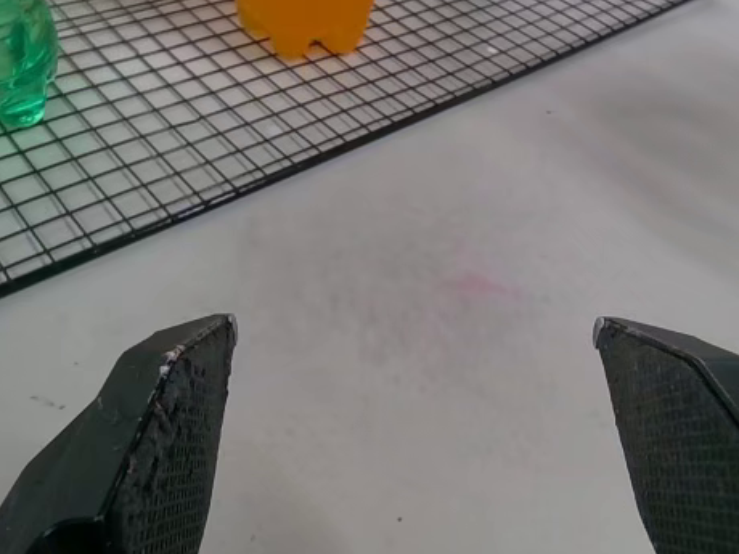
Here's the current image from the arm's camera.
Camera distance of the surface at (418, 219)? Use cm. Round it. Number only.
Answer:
23
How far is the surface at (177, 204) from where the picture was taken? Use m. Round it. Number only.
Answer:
0.22
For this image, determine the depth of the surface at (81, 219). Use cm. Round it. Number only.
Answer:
20
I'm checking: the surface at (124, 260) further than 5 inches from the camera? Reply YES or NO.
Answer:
YES
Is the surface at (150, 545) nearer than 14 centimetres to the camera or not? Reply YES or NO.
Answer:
YES
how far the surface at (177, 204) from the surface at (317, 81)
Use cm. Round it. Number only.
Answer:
10
